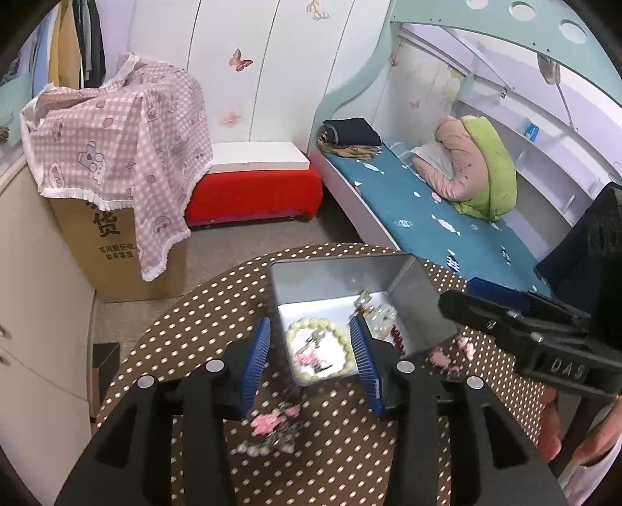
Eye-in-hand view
Q: how far away is point 484,320 from the camera in this shot
(in m)
A: 0.103
Q: At what distance from the camera does the pink charm keychain seen at 272,422 appear? (in m)
A: 0.155
Q: Please tell me the depth of the metal tin seen at 334,278 as seen from the camera. (in m)
A: 0.222
Q: Judging from the image, how far is point 449,151 from the pink charm keychain seen at 272,422? (in m)
A: 1.560
Q: How far from the camera would you say point 267,444 is? (in m)
A: 0.144
Q: Range to point 449,151? (in m)
A: 1.183
Q: Tell me: point 241,213 or point 187,354, which is nearer the camera?
A: point 187,354
Q: depth from camera for point 446,248
(in m)
A: 0.890
